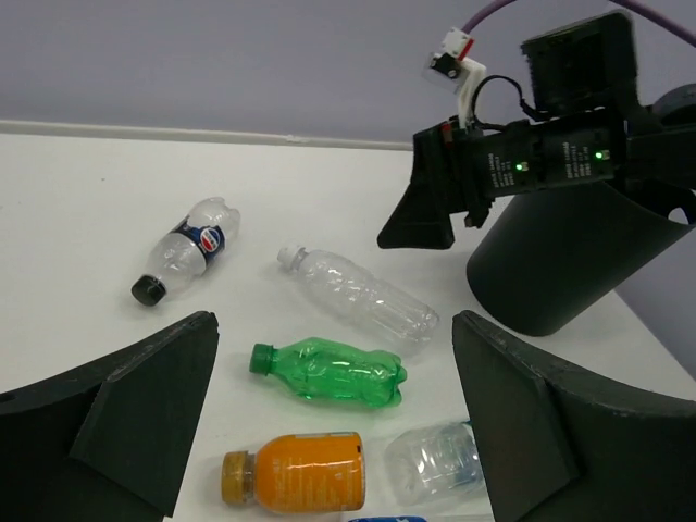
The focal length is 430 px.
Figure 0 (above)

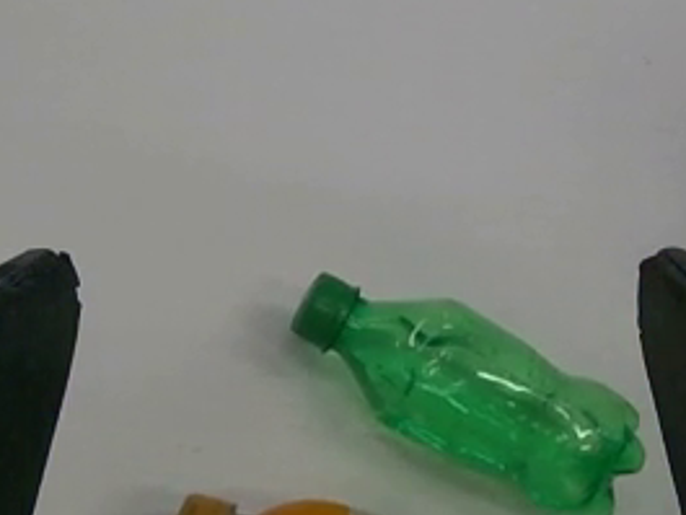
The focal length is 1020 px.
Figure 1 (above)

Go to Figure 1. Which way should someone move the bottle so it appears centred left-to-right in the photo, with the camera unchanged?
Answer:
left
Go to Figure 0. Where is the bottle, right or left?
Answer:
left
